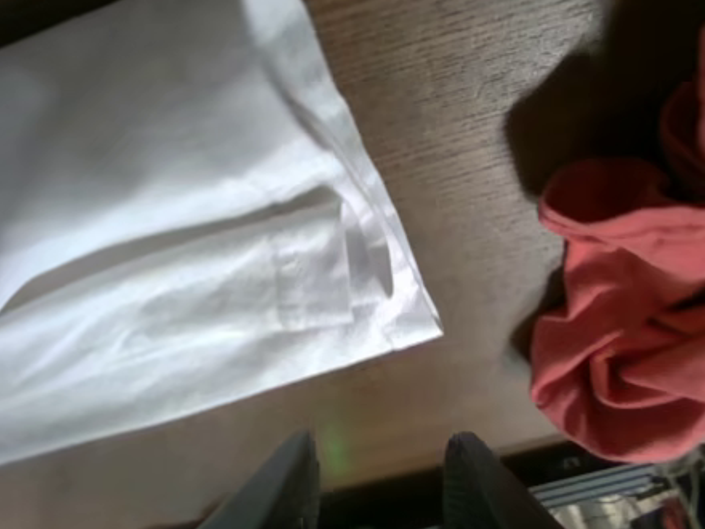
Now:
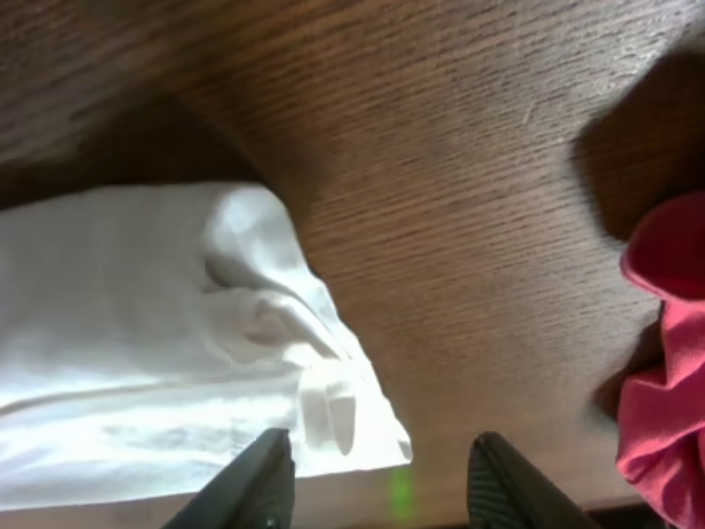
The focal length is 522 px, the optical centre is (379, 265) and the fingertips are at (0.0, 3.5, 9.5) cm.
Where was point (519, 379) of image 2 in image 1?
[456, 319]
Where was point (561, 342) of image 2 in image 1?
[489, 284]
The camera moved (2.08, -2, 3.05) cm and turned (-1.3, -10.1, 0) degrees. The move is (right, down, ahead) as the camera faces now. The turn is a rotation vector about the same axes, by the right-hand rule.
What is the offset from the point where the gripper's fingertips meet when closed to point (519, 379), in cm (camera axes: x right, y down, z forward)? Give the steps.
Match in image 1: (456, 319)
Lens distortion: small
With the camera's turn undone = (456, 319) rotated by (1.3, 10.1, 0) degrees = (553, 309)
Disparity in y = 309 - 379 = -70 px
Pixels from centre = 309 - 265 = 44 px
Depth = (focal length * move down - pixels from centre * move ahead) / disparity = (522 * (-2) - 44 * 3.05) / (-70) = (-1044 - 134.2) / (-70) = -1178.2 / (-70) = 16.8 cm
Right of the camera = (x - centre x) * depth / focal length = (519 - 379) * 16.8 / 522 = 4.5 cm
Down from the camera = (y - centre y) * depth / focal length = (379 - 265) * 16.8 / 522 = 3.7 cm
From the fingertips = (right, down, depth) - fingertips = (4.5, 3.7, 16.8) - (0.0, 3.5, 9.5) = (4.5, 0.2, 7.3) cm
Between the fingers? no
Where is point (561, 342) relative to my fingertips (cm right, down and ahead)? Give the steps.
Match in image 1: (489, 284)
Lens distortion: small
With the camera's turn undone = (489, 284) rotated by (1.3, 10.1, 0) degrees = (590, 273)
Disparity in y = 273 - 342 = -69 px
Pixels from centre = 273 - 265 = 8 px
Depth = (focal length * move down - pixels from centre * move ahead) / disparity = (522 * (-2) - 8 * 3.05) / (-69) = (-1044 - 24.4) / (-69) = -1068.4 / (-69) = 15.5 cm
Right of the camera = (x - centre x) * depth / focal length = (561 - 379) * 15.5 / 522 = 5.4 cm
Down from the camera = (y - centre y) * depth / focal length = (342 - 265) * 15.5 / 522 = 2.3 cm
From the fingertips = (right, down, depth) - fingertips = (5.4, 2.3, 15.5) - (0.0, 3.5, 9.5) = (5.4, -1.2, 6.0) cm
Between the fingers? no
